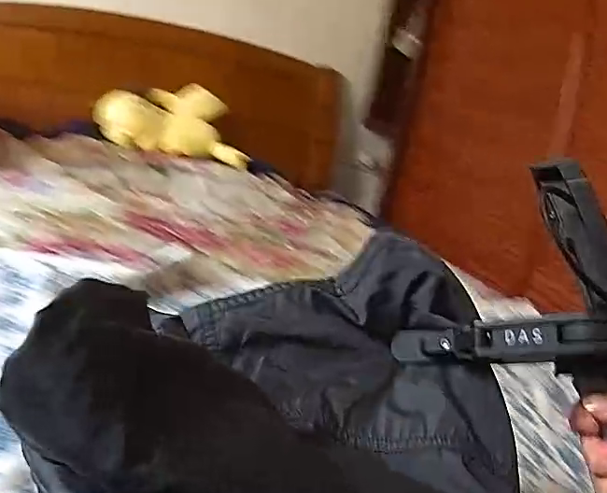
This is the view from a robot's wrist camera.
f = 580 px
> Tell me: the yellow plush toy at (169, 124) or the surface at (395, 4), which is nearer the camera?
The yellow plush toy at (169, 124)
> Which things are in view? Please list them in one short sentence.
In view are a bed with a wooden headboard, patterned bedding, a yellow plush toy, dark clothing, and a black gripper held by a hand.
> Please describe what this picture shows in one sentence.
The picture shows a slightly blurred view of a bed with patterned bedding, on which dark clothing and a yellow plush toy lie, while a hand holds a black gripper at the right.
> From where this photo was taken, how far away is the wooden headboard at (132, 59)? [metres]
1.86m
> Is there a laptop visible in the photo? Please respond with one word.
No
